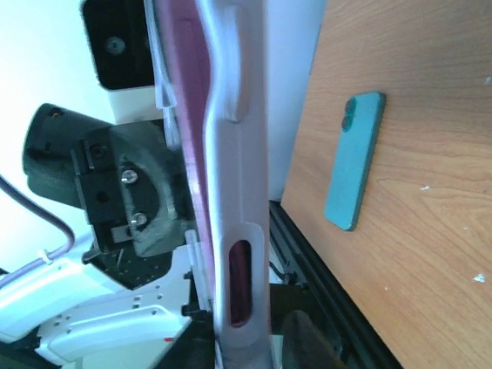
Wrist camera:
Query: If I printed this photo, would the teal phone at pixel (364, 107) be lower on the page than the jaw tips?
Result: no
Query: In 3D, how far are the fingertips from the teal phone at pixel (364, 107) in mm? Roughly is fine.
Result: 319 millimetres
